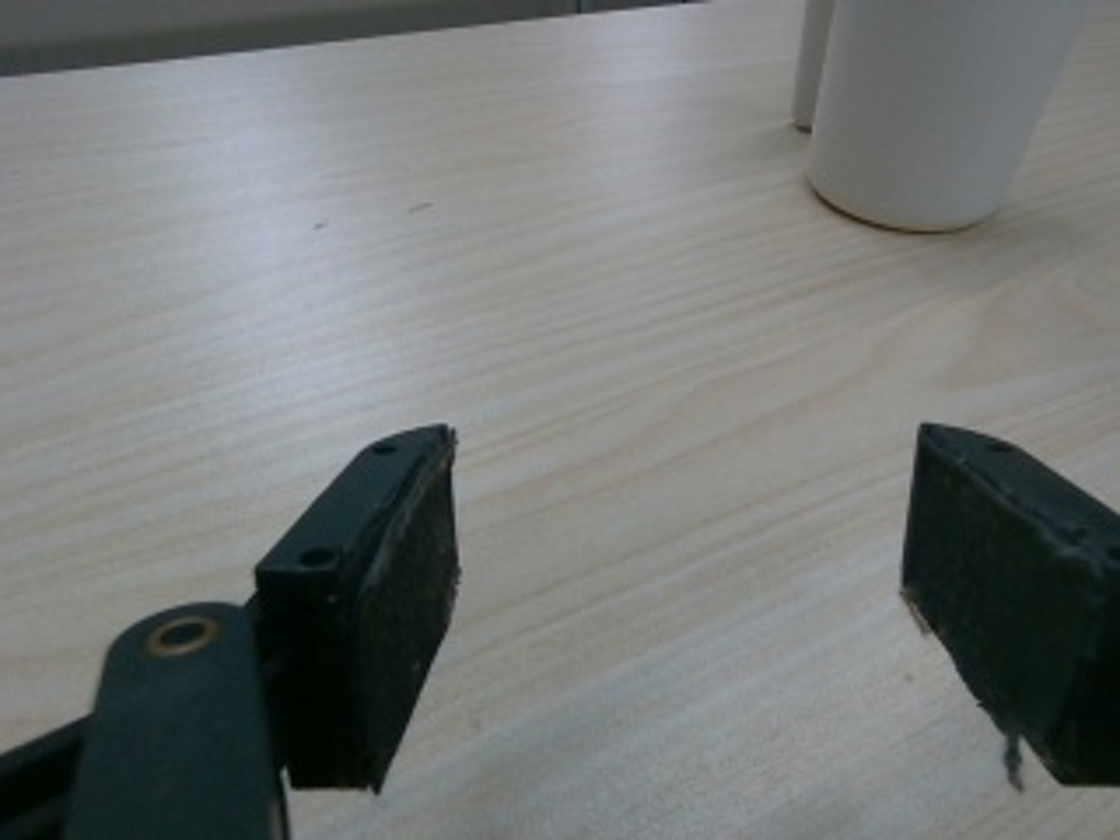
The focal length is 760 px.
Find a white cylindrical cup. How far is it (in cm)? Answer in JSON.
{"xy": [939, 64], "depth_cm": 21.7}
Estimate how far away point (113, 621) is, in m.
0.140
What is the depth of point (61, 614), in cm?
14.1
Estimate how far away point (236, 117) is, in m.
0.328
